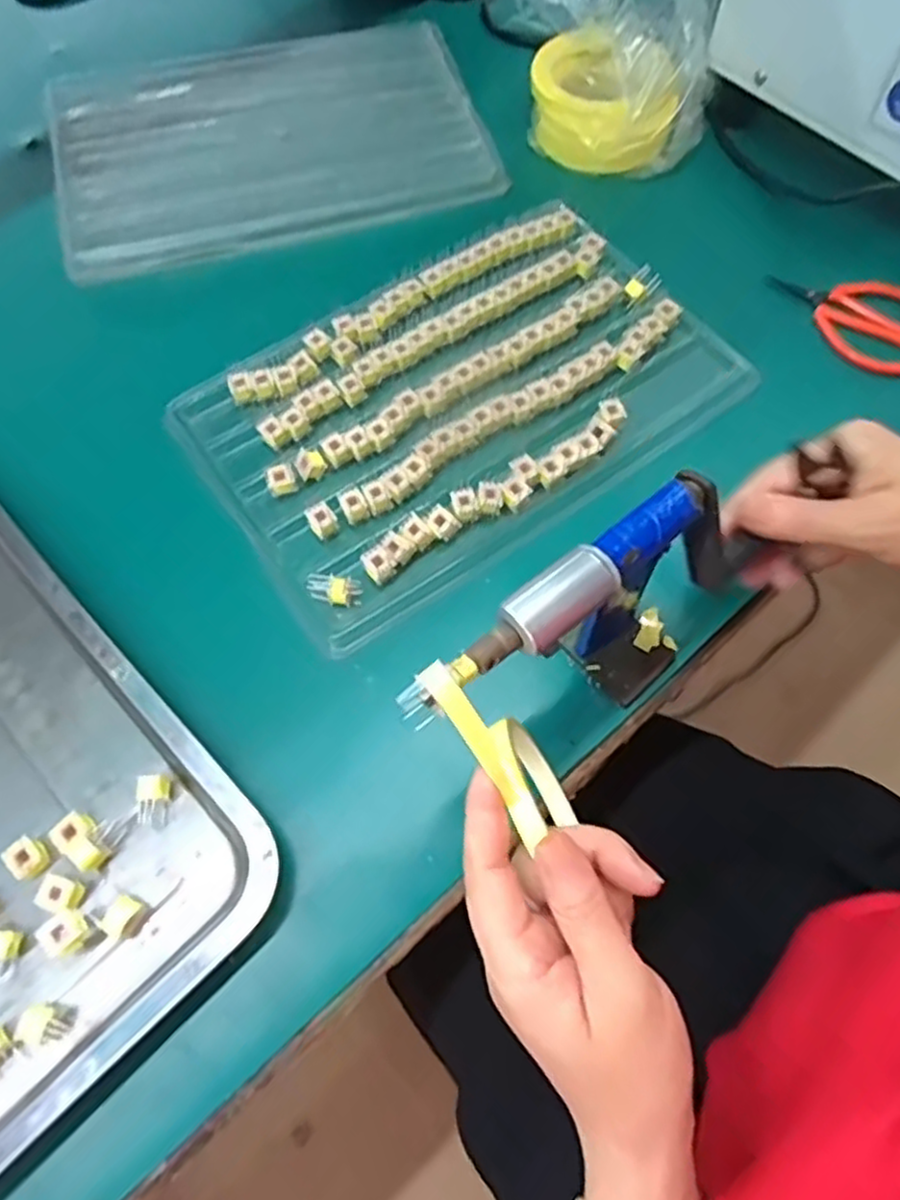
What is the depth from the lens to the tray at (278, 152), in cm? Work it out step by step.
Opposite edges: (55, 188), (480, 117)
Actual size across the line of sight ~ 33.7 cm
Apparent size = sqrt((480 - 55)**2 + (188 - 117)**2) = 431 px
Focal length ~ 730 px
Depth = focal length * actual size / apparent size = 730 * 33.7 / 431 = 57.1 cm
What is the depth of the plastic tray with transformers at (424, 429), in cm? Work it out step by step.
Opposite edges: (247, 534), (656, 275)
Actual size across the line of sight ~ 30.7 cm
Apparent size = sqrt((656 - 247)**2 + (534 - 275)**2) = 484 px
Depth = focal length * actual size / apparent size = 730 * 30.7 / 484 = 46.3 cm
